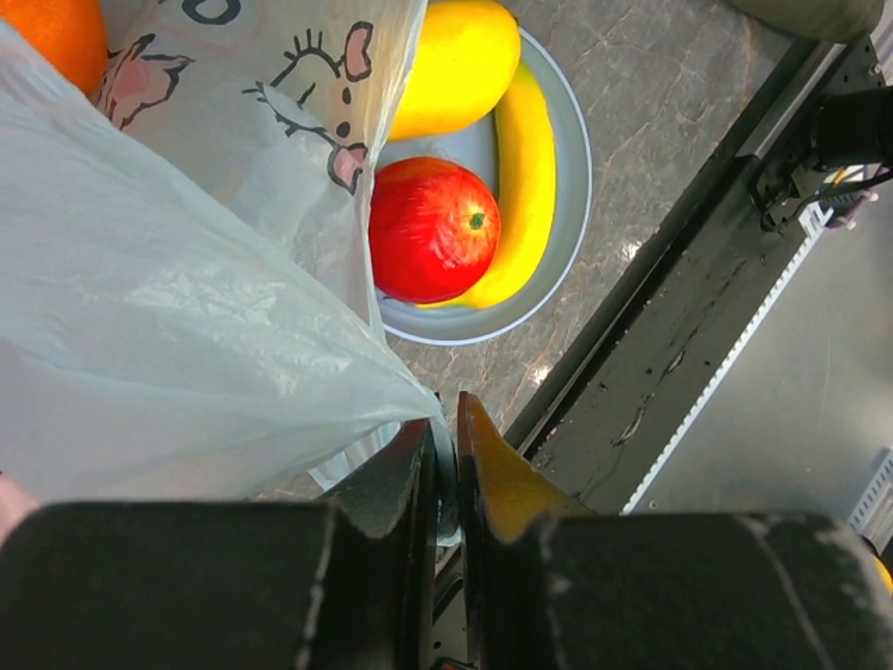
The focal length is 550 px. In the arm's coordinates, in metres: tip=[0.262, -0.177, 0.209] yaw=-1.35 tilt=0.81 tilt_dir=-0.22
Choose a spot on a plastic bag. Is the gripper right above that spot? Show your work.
Plastic bag: pixel (233, 391)
Spot straight below the gripper: (313, 319)
Offset right in the picture ≈ -0.053 m
Offset up in the picture ≈ 0.010 m, after correcting for the viewing angle (in raw pixels, the point is below the landing spot)
Picture right, in the arm's axes = (cos(yaw), sin(yaw)) = (cos(-1.35), sin(-1.35)) = (0.219, -0.976)
Picture up, in the arm's axes = (-sin(yaw), cos(yaw)) = (0.976, 0.219)
Move = offset right × picture right + offset up × picture up = -0.053 × (0.219, -0.976) + 0.010 × (0.976, 0.219) = (-0.002, 0.054) m
Target = tip + move = (0.262, -0.177) + (-0.002, 0.054) = (0.260, -0.123) m
Length of the move = √((-0.002)² + 0.054²) = 0.054 m
Lined up (within 0.02 m)? 0.054 ≥ 0.02, so no
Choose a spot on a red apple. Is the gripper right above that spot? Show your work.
Red apple: pixel (436, 212)
Spot straight below the gripper: (313, 319)
Offset right in the picture ≈ 0.048 m
Offset up in the picture ≈ 0.059 m
Picture right, in the arm's axes = (cos(yaw), sin(yaw)) = (cos(-1.35), sin(-1.35)) = (0.219, -0.976)
Picture up, in the arm's axes = (-sin(yaw), cos(yaw)) = (0.976, 0.219)
Move = offset right × picture right + offset up × picture up = 0.048 × (0.219, -0.976) + 0.059 × (0.976, 0.219) = (0.068, -0.034) m
Target = tip + move = (0.262, -0.177) + (0.068, -0.034) = (0.330, -0.211) m
Length of the move = √(0.068² + (-0.034)²) = 0.076 m
Lined up (within 0.02 m)? 0.076 ≥ 0.02, so no
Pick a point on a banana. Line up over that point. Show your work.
Banana: pixel (525, 136)
Spot straight below the gripper: (313, 319)
Offset right in the picture ≈ 0.127 m
Offset up in the picture ≈ 0.110 m
Picture right, in the arm's axes = (cos(yaw), sin(yaw)) = (cos(-1.35), sin(-1.35)) = (0.219, -0.976)
Picture up, in the arm's axes = (-sin(yaw), cos(yaw)) = (0.976, 0.219)
Move = offset right × picture right + offset up × picture up = 0.127 × (0.219, -0.976) + 0.110 × (0.976, 0.219) = (0.135, -0.100) m
Target = tip + move = (0.262, -0.177) + (0.135, -0.100) = (0.397, -0.277) m
Length of the move = √(0.135² + (-0.100)²) = 0.168 m
Already lined up (within 0.02 m)? 0.168 ≥ 0.02, so no
